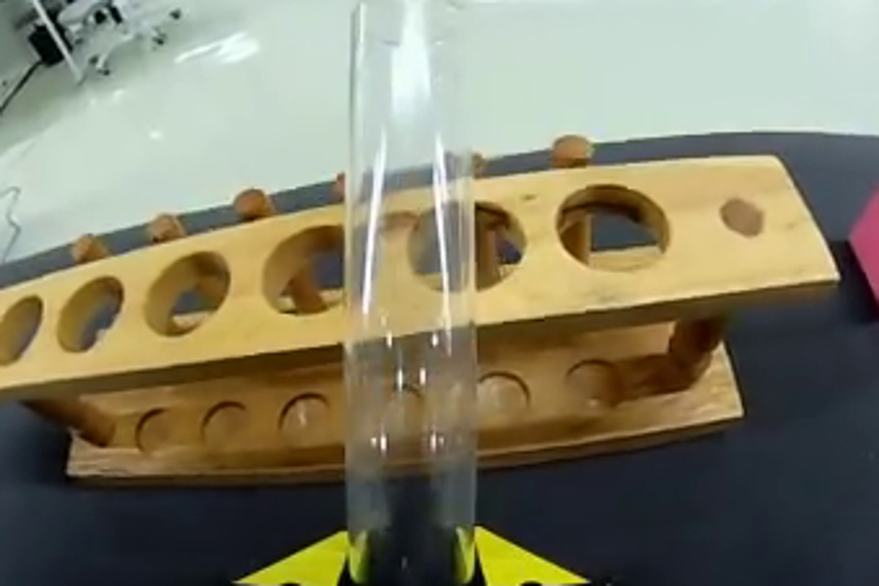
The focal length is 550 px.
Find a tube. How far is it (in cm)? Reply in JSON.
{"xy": [413, 356], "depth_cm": 9.5}
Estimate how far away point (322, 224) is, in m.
0.113
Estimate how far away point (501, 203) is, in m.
0.105
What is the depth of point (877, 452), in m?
0.138
